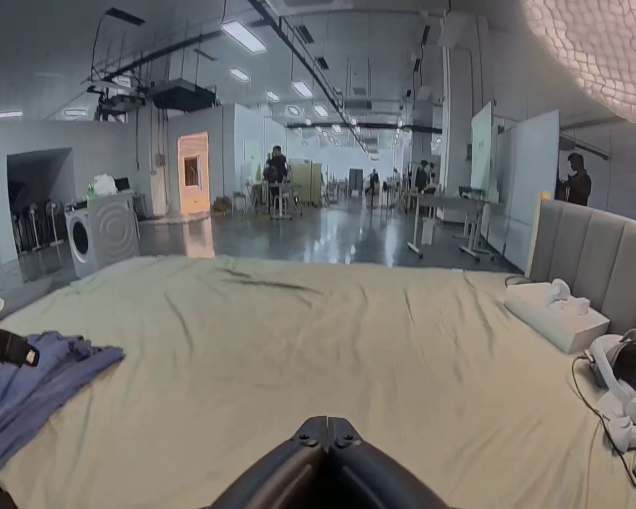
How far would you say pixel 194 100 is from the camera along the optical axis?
6.312 meters

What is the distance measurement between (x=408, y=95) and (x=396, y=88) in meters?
0.369

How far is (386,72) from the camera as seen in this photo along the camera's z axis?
633.2cm

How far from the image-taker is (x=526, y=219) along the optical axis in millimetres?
2621

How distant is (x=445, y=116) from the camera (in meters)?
5.380

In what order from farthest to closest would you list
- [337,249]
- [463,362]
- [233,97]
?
[233,97] → [337,249] → [463,362]

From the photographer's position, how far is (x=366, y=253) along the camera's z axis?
337.2 centimetres

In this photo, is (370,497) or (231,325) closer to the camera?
(370,497)

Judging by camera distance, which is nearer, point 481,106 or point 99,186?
point 99,186

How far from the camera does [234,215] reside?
6.585 m

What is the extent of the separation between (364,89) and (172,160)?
5.486 m

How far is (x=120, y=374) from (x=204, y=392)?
0.194 m

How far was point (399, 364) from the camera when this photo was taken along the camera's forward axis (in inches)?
19.29

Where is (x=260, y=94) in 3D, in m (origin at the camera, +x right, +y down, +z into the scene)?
(-1.521, -4.354, 6.854)

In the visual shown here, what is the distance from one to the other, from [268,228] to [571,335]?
4.706 metres

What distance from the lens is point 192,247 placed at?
3.807 m

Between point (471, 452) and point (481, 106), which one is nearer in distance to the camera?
point (471, 452)

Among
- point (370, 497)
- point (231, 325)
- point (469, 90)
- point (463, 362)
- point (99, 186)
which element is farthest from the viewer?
point (469, 90)

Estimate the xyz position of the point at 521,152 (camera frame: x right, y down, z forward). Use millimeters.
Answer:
(2425, -1353, 2746)

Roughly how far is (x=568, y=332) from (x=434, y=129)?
7.067 meters

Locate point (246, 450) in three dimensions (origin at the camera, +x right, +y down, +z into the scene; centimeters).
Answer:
(-9.6, 25.0, 29.8)

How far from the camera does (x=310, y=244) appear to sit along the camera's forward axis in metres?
3.776

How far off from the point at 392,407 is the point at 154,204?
8144mm
